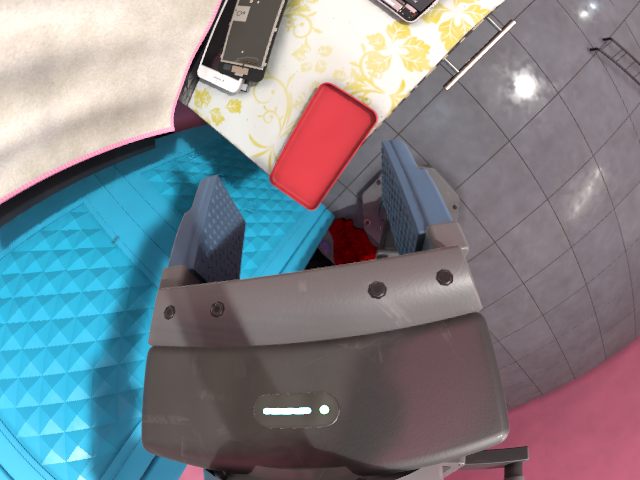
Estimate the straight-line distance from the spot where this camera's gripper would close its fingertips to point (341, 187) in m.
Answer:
0.94

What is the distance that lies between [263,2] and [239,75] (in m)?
0.09

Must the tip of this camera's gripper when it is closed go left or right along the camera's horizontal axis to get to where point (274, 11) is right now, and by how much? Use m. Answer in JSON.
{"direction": "left", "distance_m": 0.041}

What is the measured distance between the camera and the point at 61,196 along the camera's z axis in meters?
0.41

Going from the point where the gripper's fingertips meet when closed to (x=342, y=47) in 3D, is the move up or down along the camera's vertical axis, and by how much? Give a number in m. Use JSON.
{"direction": "up", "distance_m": 0.172}

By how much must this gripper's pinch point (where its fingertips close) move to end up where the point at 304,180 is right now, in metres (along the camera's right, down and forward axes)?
(-0.011, -0.045, 0.185)

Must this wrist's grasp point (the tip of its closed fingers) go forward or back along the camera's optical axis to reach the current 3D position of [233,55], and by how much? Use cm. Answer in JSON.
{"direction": "forward", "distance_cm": 11.3}

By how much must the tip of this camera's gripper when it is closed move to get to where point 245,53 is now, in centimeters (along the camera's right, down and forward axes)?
(-7.6, -18.2, 10.9)

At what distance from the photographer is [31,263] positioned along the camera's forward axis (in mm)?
301

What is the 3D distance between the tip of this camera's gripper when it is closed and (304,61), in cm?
20.1

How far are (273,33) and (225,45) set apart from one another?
0.06 m

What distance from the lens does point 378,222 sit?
40.47 inches

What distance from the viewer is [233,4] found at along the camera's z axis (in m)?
0.21

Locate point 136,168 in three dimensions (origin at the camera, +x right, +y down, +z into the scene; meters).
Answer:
(-0.526, -0.205, 0.612)

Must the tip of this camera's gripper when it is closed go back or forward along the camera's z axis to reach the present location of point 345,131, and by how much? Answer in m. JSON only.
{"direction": "forward", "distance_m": 0.141}

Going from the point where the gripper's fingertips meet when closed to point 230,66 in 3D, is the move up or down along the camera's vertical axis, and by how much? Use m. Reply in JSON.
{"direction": "up", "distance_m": 0.175}

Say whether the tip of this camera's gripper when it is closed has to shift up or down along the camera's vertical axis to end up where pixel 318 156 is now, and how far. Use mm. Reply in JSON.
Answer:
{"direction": "up", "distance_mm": 69}

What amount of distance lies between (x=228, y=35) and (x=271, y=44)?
6.0 cm

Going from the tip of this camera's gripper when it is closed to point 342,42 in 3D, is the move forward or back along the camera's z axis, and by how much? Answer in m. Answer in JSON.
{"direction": "forward", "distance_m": 0.091}

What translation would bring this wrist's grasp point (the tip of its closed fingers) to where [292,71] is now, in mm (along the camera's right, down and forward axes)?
(-23, -159, 122)
